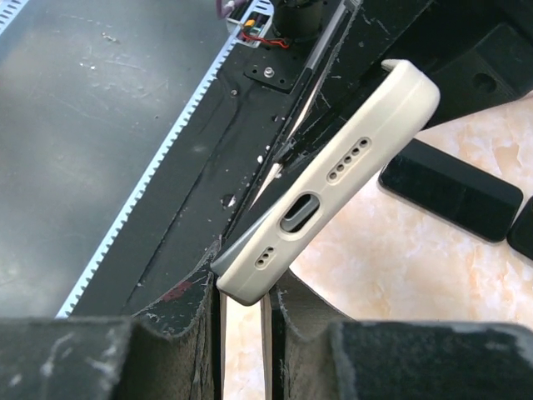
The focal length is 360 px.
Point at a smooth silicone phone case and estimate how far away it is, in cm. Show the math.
Pixel: (396, 112)
Edge pixels: (232, 296), (421, 72)
Size in pixels = sqrt((421 - 232)**2 + (296 - 72)**2) = 293 px
Real size ~ 7.4 cm
Distance from the camera = focal length * real size / size in pixels = 360 * 7.4 / 293 = 9.1 cm
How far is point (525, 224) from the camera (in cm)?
38.6
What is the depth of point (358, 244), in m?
0.404
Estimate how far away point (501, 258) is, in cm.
38.2
